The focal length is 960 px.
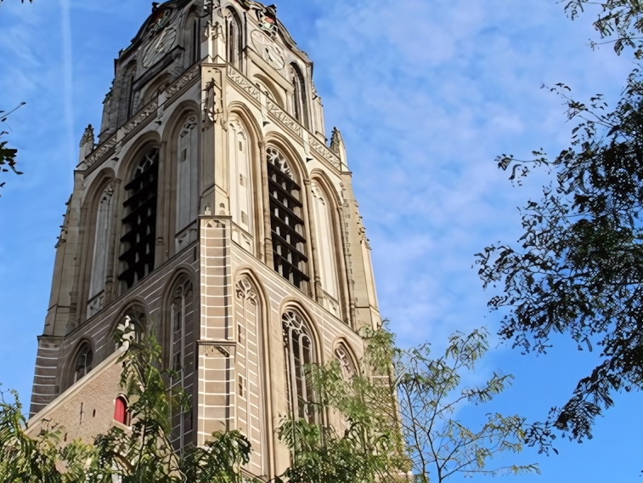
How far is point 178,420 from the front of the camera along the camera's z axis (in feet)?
77.8

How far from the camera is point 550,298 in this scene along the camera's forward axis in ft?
35.0

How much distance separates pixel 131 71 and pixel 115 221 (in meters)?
11.5

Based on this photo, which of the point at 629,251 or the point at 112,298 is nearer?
the point at 629,251

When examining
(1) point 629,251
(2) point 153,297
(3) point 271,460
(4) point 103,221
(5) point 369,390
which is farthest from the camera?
(4) point 103,221

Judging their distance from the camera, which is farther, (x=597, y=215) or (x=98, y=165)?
(x=98, y=165)

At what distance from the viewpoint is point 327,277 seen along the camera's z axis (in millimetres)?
33552

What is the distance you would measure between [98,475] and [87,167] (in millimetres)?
30161

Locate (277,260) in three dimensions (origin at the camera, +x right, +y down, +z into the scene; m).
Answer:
(-1.47, 0.63, 31.64)

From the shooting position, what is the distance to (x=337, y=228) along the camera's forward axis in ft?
119

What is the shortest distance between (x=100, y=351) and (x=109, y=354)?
0.99 m

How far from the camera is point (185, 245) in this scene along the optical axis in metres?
29.3

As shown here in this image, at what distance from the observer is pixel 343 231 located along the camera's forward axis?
3630 centimetres

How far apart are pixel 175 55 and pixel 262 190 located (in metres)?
11.3

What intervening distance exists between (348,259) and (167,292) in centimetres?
879

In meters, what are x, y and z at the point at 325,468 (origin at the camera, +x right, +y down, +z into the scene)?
(0.04, 2.48, 10.54)

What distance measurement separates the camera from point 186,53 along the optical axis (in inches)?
1611

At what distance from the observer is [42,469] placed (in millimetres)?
9089

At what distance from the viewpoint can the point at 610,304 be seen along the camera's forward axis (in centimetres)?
1043

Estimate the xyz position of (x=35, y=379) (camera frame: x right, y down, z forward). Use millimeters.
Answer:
(-9333, 4510, 30535)

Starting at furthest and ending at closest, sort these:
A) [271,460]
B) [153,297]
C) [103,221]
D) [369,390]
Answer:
[103,221]
[153,297]
[271,460]
[369,390]

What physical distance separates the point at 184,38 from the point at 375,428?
31698 millimetres

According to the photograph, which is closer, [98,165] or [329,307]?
[329,307]
